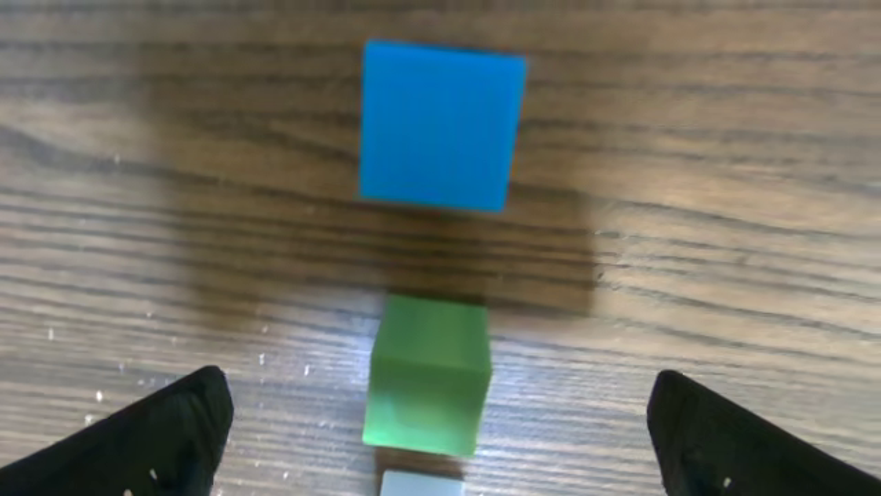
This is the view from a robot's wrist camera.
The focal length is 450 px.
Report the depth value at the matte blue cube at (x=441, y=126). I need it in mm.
Around 77 millimetres.
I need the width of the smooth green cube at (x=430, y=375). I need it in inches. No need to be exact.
Around 1 inch.
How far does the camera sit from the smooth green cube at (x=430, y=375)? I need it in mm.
Around 96 millimetres.
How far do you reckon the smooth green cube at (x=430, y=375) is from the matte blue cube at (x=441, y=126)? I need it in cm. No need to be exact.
Around 5 centimetres.
